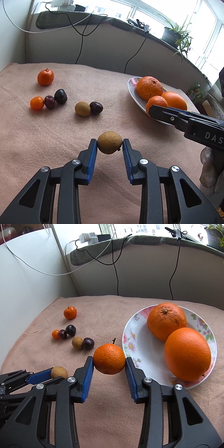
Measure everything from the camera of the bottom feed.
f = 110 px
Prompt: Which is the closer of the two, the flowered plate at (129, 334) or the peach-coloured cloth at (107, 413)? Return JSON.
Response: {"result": "peach-coloured cloth"}

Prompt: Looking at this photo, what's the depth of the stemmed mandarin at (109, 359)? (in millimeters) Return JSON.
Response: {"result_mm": 104}

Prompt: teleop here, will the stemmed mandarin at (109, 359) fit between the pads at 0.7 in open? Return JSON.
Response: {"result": false}

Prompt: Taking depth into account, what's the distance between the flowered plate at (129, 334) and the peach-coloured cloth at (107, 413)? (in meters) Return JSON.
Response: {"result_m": 0.135}

